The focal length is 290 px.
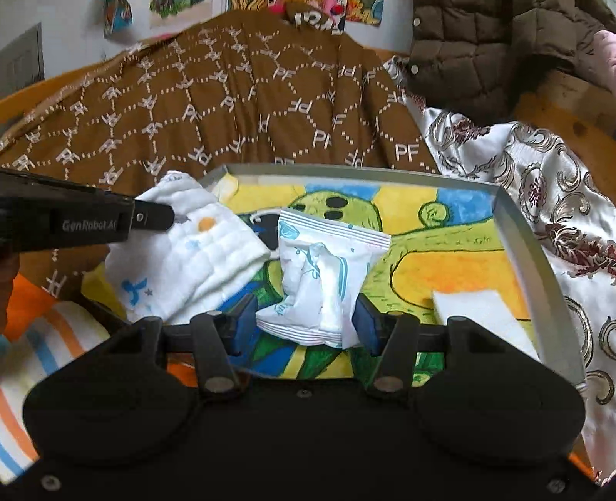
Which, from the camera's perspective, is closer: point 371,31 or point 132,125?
point 132,125

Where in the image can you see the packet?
[327, 270]

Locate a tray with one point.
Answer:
(528, 247)

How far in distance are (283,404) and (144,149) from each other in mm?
424

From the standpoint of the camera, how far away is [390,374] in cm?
6.1

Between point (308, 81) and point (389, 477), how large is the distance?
0.52 m

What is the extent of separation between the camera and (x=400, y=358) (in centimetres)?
6.7

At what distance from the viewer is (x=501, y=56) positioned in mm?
405

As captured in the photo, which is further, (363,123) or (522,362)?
(363,123)

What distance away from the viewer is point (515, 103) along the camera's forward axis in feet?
1.38

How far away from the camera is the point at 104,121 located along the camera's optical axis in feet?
1.17

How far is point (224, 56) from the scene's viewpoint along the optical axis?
1.552 feet

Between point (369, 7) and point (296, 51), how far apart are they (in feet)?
1.60

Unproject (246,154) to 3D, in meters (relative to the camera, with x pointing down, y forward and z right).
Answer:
(-0.139, 0.398, -0.099)

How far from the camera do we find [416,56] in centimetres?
56.4

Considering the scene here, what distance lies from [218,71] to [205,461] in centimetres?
58.3

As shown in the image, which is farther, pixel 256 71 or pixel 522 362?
pixel 256 71

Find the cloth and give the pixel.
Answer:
(193,254)

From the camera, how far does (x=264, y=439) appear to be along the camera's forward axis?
0.04 m

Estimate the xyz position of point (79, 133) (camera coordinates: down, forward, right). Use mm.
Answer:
(-190, 327, -388)
